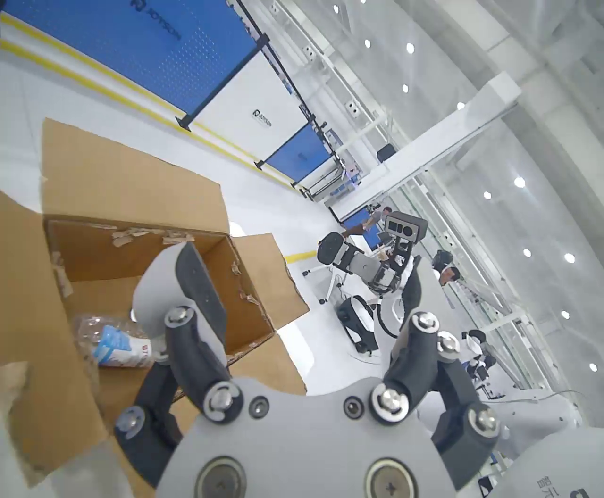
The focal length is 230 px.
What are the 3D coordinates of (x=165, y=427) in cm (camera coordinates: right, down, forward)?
(-4.5, 5.6, 6.7)

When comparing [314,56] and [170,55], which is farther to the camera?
[314,56]

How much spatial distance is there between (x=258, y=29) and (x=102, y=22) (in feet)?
3.762

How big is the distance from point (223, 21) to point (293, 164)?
2.453 meters

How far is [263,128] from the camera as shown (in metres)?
2.872

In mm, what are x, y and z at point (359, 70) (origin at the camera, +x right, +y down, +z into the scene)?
(1409, -4878, 5949)

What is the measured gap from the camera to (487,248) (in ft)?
19.246

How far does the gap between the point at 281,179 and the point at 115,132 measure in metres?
2.928

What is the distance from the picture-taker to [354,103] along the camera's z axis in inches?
236.24

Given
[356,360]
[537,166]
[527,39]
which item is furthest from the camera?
[537,166]

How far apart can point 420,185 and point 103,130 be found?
269.91 inches

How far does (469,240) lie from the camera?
6.063 metres

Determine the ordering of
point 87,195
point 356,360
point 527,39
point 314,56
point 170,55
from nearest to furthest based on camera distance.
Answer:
point 87,195 → point 170,55 → point 356,360 → point 527,39 → point 314,56

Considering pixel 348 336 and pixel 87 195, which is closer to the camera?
pixel 87 195

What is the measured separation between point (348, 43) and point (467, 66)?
329.2cm

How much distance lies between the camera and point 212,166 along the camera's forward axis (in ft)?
7.963

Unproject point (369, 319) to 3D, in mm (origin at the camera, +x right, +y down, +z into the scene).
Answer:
(815, 917, 2924)

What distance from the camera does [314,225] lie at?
14.959 feet

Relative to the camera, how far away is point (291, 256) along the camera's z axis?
2.901 meters

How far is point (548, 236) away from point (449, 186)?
8.159ft

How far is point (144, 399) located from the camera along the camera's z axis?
0.229 feet

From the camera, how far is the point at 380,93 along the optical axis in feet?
19.471

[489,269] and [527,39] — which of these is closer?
[527,39]
